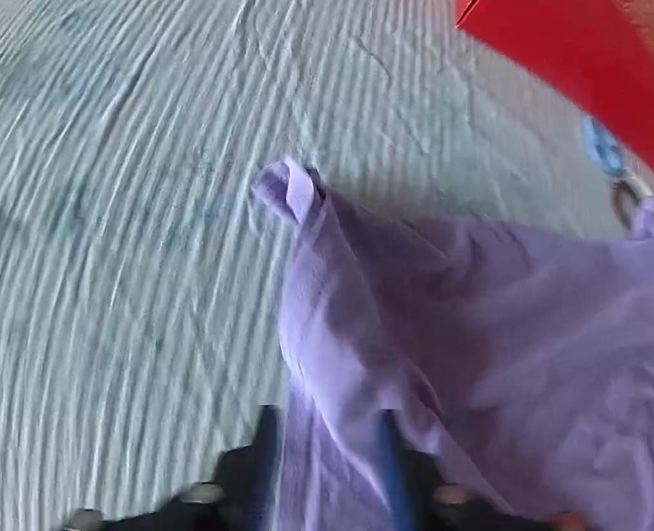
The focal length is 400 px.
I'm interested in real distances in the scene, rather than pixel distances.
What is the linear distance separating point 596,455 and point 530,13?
1.163ft

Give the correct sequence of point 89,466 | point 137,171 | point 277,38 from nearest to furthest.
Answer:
1. point 89,466
2. point 137,171
3. point 277,38

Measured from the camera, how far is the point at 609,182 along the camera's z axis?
0.309 metres

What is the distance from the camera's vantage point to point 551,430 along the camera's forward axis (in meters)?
0.225

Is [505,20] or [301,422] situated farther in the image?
[505,20]

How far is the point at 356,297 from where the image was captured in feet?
0.634

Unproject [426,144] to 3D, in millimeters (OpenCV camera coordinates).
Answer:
(66, -82, 254)

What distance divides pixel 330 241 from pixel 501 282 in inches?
4.70

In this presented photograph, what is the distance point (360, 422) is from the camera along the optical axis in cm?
17.8

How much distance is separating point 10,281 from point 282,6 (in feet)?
0.860

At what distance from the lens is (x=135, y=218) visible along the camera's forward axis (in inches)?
7.71

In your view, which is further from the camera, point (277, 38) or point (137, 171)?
point (277, 38)

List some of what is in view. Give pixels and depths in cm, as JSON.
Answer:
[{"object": "purple garment", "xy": [486, 333], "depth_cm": 22.9}, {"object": "striped bed sheet", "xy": [67, 205], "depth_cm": 18.8}]

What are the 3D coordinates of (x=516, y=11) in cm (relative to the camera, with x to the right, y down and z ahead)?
(15.4, -21.6, 25.5)

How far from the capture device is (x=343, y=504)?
0.183m

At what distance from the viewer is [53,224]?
18.3 centimetres

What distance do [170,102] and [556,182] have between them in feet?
0.943

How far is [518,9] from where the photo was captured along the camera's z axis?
0.824ft
